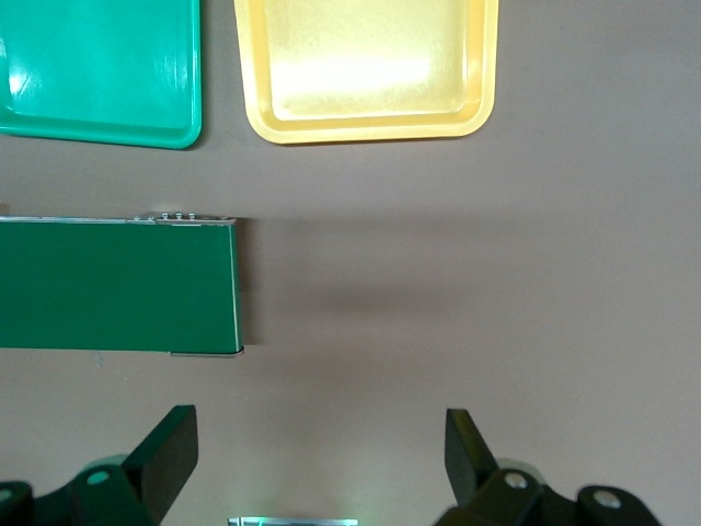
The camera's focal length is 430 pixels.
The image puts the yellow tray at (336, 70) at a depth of 18 in.
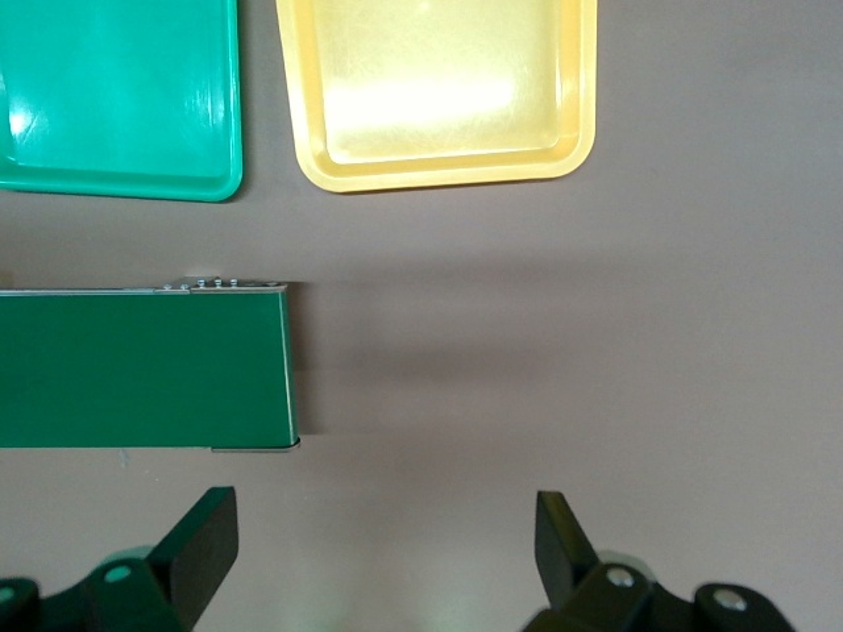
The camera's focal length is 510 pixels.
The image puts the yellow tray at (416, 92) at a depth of 18 in.
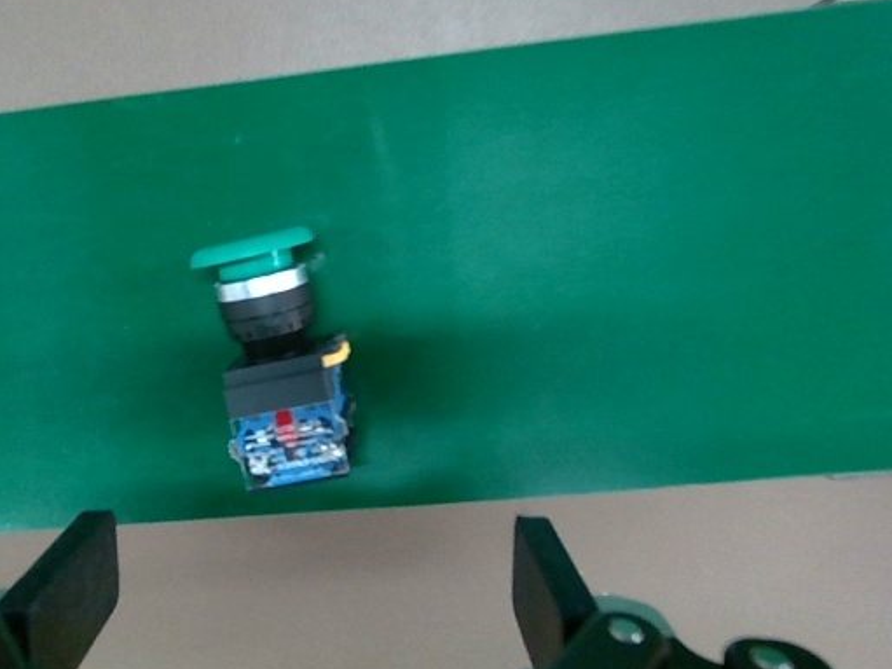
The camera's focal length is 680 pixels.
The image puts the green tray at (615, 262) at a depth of 8 in.
